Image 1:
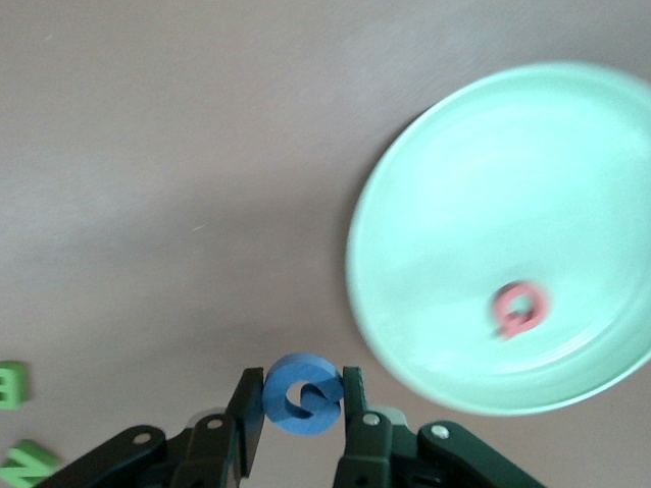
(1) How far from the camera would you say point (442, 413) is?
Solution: Somewhere near 26.8 cm.
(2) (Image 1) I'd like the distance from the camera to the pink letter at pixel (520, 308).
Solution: Roughly 24.2 cm.
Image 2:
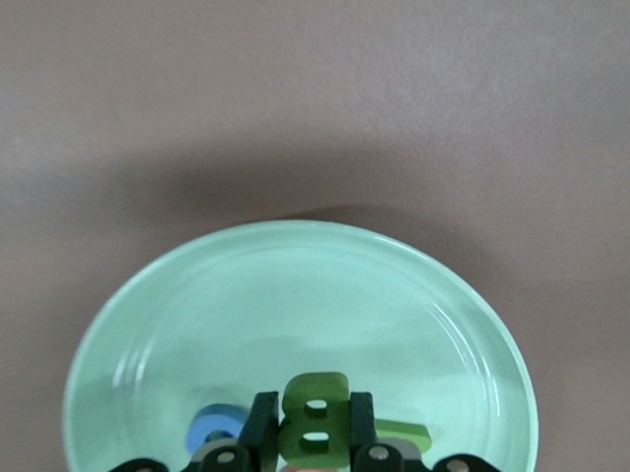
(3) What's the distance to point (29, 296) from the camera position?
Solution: 21.5 cm from the camera.
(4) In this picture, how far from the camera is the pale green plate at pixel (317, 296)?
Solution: 19.9 cm, roughly.
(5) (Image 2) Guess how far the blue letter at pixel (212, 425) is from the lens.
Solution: Depth: 21.1 cm.
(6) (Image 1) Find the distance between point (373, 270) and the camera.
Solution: That's 22.8 cm.
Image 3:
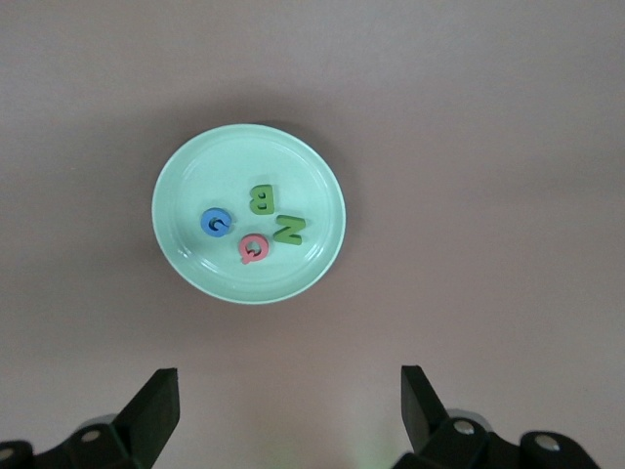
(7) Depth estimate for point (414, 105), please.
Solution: Around 37.6 cm.
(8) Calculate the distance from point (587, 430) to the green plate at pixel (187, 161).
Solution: 68.2 cm
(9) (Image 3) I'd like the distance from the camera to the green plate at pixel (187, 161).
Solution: That's 37.8 cm.
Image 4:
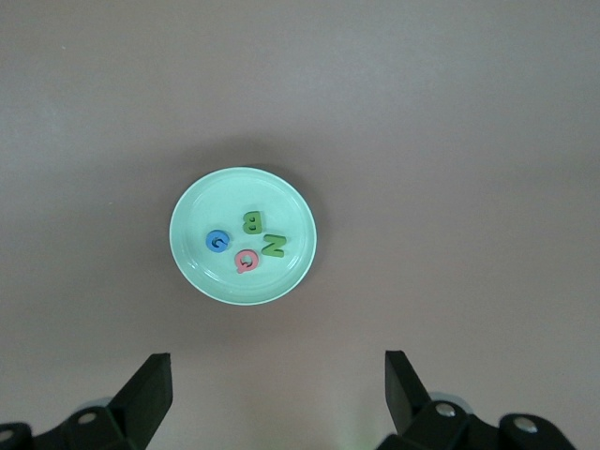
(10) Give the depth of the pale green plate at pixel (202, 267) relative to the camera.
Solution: Roughly 51.8 cm.
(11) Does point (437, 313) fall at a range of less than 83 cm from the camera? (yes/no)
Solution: yes
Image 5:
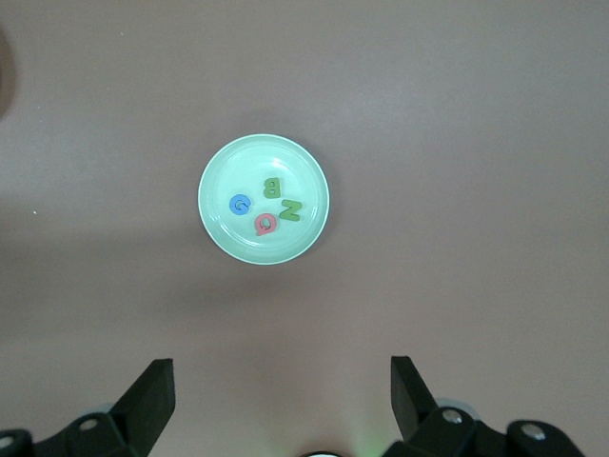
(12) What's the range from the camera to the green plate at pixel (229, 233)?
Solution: I'd estimate 58.1 cm.
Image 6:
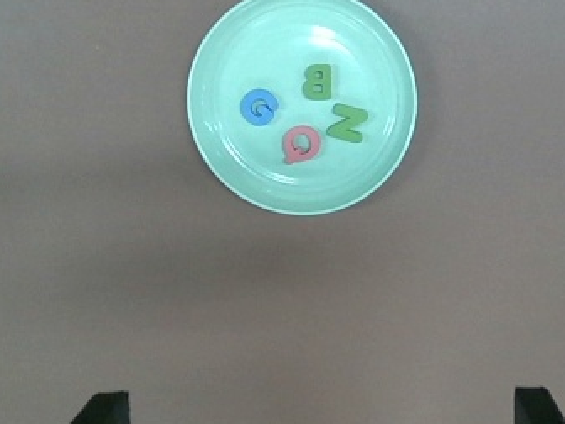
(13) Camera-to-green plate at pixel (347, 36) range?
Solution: I'd say 55.9 cm.
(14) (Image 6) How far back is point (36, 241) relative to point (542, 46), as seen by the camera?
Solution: It's 10.5 cm deeper.
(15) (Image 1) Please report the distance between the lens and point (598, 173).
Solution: The camera is 22.4 cm from point (598, 173).
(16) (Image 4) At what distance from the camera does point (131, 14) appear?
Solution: I'd estimate 43.1 cm.
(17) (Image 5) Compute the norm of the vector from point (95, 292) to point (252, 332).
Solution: About 27.2 cm.
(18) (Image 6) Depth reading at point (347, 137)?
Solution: 58.0 cm from the camera.
